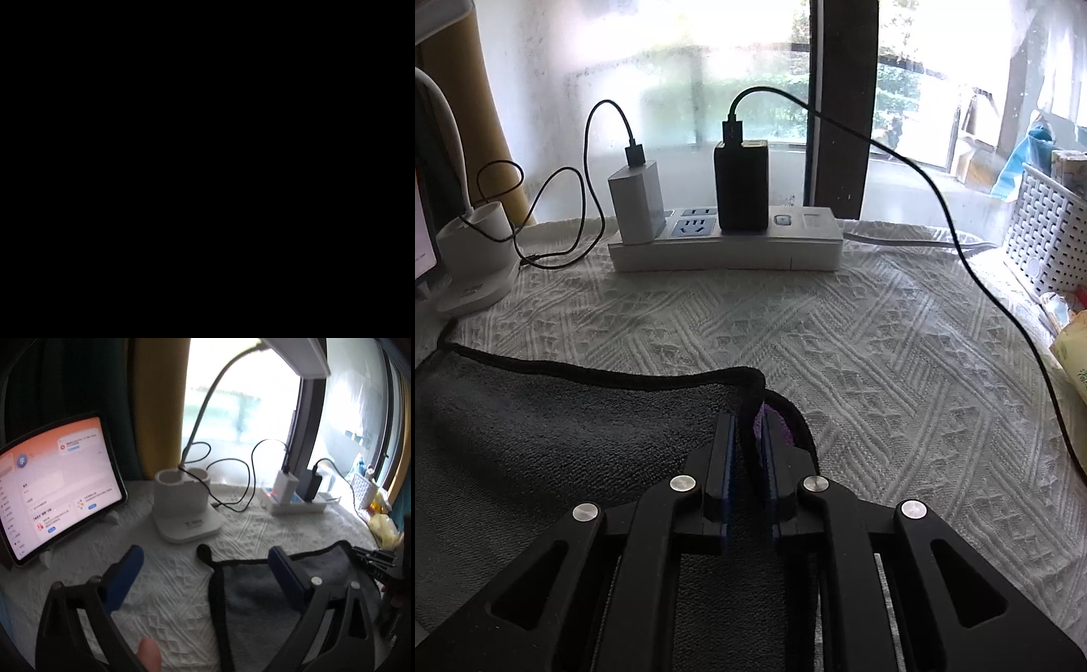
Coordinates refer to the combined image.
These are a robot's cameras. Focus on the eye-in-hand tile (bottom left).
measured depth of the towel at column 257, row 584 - 16 cm
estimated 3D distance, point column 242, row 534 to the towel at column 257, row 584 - 10 cm
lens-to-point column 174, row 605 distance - 14 cm
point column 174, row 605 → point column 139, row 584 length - 5 cm
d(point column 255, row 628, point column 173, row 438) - 32 cm
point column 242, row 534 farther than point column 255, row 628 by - 13 cm
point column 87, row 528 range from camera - 21 cm
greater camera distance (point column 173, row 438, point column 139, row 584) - Point column 173, row 438
